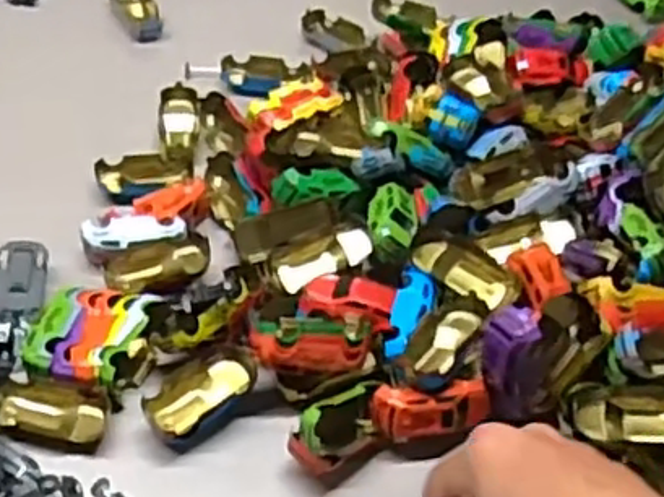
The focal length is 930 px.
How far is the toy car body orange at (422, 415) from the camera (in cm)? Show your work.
Endpoints: (372, 415), (489, 408)
Physical span ~ 6.2 cm
Span in the image = sqrt((489 - 372)**2 + (415 - 408)**2) = 117 px
Depth = focal length * physical span / span in the image = 930 * 6.2 / 117 = 49.3 cm
